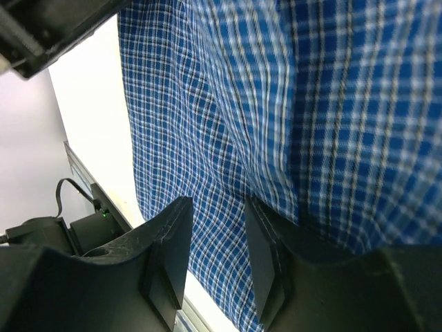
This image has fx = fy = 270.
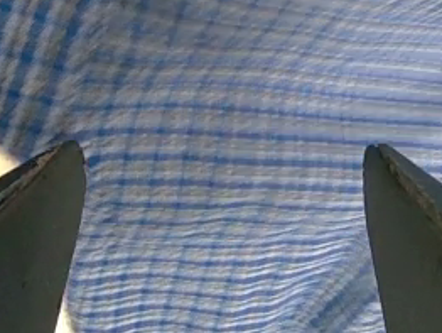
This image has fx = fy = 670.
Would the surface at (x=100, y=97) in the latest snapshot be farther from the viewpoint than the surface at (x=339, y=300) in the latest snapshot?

No.

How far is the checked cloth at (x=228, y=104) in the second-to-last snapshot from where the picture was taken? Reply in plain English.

12.1 cm.

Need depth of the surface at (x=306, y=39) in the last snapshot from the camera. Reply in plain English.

Estimated at 20.3 cm.

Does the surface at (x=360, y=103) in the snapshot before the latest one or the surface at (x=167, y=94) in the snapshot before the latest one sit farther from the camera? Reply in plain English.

The surface at (x=167, y=94) in the snapshot before the latest one, I'd say.

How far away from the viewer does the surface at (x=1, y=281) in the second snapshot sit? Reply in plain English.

Looks like 10.4 cm.

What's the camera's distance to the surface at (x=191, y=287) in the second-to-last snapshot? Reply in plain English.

I'd estimate 27.2 cm.

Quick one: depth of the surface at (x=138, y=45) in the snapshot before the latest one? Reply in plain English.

Roughly 16.9 cm from the viewpoint.

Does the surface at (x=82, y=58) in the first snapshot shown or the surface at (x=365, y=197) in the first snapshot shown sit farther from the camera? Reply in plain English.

The surface at (x=82, y=58) in the first snapshot shown is the more distant one.

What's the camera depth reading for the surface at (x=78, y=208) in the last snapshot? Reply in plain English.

Depth: 14.8 cm.

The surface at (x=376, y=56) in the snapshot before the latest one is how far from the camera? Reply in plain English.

Around 8.2 cm.

